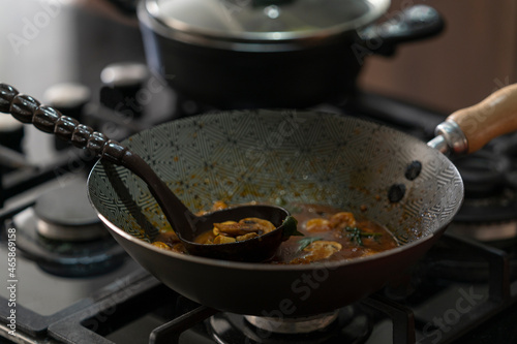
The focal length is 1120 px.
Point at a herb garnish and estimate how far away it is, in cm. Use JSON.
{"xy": [360, 235], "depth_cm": 84.0}
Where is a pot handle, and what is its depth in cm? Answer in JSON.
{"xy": [401, 29], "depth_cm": 99.2}
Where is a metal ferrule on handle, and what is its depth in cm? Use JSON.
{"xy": [449, 138], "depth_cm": 81.3}
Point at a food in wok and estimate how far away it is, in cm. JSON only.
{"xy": [303, 247], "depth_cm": 80.8}
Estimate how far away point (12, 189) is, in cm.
97.9
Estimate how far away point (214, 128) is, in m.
0.882
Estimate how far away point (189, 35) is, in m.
0.952
